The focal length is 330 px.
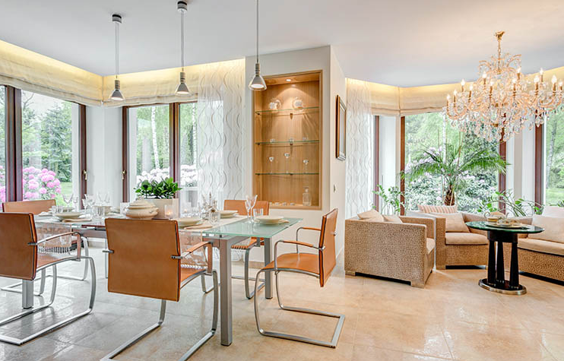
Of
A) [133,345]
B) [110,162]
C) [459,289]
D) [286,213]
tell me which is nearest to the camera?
[133,345]

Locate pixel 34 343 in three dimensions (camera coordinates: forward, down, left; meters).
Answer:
(2.13, 1.09, 1.65)

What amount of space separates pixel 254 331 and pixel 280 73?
2.98m

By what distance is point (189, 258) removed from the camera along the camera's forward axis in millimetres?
2154

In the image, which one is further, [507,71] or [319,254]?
[507,71]

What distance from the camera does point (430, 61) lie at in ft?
14.2

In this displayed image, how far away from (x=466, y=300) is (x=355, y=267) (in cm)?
108

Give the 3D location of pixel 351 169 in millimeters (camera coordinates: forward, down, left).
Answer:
(5216, -178, -1112)

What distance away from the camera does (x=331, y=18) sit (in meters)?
3.21

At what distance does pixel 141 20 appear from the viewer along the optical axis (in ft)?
10.6

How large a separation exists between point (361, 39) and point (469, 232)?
2.77 meters

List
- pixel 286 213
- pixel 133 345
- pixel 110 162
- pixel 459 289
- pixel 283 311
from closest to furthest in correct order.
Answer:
pixel 133 345 → pixel 283 311 → pixel 459 289 → pixel 286 213 → pixel 110 162

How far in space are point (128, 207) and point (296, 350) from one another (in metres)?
1.51

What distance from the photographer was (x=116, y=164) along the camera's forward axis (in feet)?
17.8

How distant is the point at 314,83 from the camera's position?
4.18 m

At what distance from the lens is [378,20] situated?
3233mm

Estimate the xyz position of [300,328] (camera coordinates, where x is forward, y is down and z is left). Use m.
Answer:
(2.35, 1.08, -0.14)

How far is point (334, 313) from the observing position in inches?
102

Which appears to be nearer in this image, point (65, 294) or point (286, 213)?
point (65, 294)

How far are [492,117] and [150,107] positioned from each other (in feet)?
16.1

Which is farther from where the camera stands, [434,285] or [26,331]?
[434,285]

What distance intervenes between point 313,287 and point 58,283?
2690mm

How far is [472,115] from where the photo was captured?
396 cm
